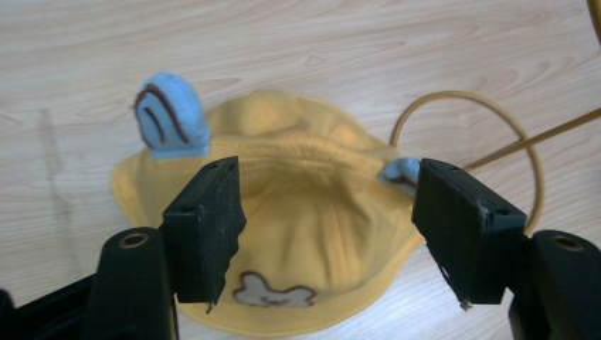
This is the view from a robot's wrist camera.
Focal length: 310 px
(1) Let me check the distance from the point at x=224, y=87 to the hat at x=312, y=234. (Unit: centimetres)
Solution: Roughly 17.9 cm
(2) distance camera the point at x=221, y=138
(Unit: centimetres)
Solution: Roughly 13.7 cm
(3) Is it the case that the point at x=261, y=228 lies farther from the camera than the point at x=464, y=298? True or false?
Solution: True
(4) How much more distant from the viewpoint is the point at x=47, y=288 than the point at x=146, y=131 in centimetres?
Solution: Roughly 7.3 cm
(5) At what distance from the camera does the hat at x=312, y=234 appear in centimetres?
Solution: Roughly 14.9 cm
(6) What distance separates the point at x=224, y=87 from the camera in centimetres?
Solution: Roughly 27.3 cm
